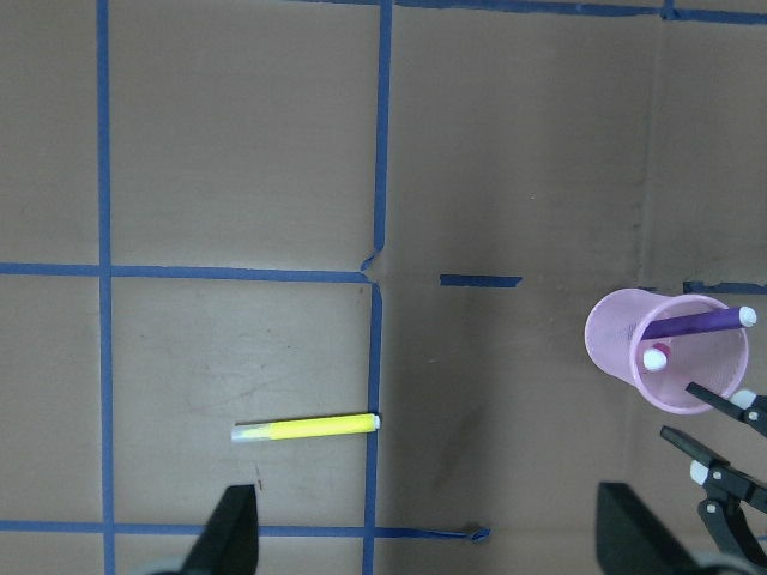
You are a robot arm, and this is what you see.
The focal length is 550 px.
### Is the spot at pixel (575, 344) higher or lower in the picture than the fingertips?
The spot at pixel (575, 344) is higher in the picture.

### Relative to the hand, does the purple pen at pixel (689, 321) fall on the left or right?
With respect to the fingers, the purple pen at pixel (689, 321) is located on the right.

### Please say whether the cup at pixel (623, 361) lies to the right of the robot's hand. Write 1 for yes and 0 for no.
1

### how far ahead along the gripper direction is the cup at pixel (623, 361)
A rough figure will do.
The fingertips would come level with the cup at pixel (623, 361) after a forward move of 26 centimetres.

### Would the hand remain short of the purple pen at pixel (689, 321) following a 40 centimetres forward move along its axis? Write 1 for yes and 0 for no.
0

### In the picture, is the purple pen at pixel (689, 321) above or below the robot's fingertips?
In the picture, the purple pen at pixel (689, 321) is above the robot's fingertips.

